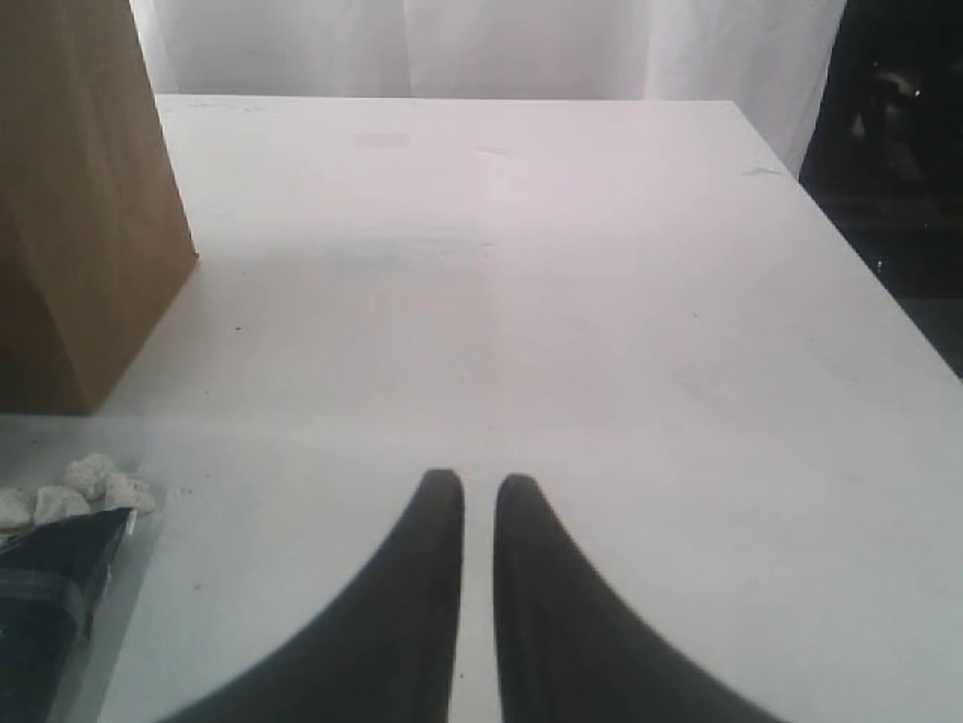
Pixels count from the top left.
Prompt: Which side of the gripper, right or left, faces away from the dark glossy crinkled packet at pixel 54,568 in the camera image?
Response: right

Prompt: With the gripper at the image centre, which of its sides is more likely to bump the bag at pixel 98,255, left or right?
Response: left

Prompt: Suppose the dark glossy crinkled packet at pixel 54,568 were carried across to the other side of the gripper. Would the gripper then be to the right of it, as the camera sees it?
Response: no

